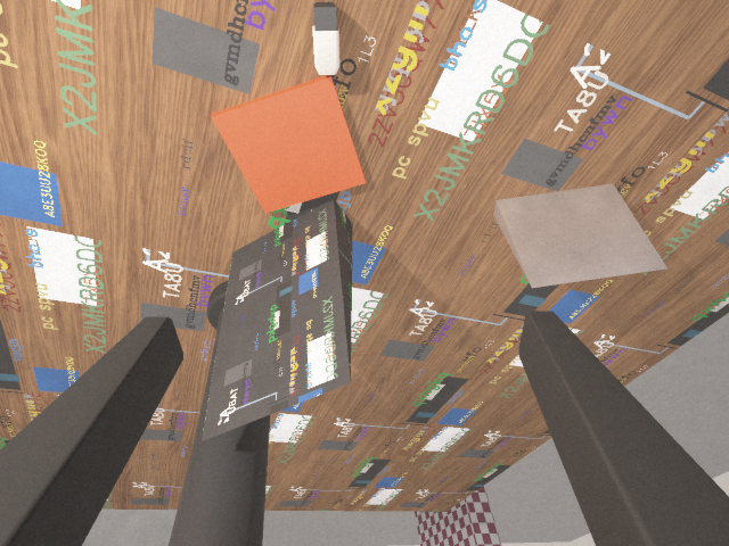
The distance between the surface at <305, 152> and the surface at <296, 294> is 12.0 cm.
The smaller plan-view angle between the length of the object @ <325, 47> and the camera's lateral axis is 89°.
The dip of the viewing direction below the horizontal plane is 45°.
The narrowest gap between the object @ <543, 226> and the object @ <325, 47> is 20.2 cm.
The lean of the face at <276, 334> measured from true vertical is 0°.
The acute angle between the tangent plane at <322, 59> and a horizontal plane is 2°.
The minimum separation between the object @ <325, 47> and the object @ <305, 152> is 0.4 cm.
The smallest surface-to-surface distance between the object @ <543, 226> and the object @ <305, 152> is 13.4 cm.
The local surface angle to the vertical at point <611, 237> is 10°.
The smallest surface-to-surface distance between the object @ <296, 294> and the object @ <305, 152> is 1.0 cm.
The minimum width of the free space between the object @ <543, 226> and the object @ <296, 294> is 14.4 cm.
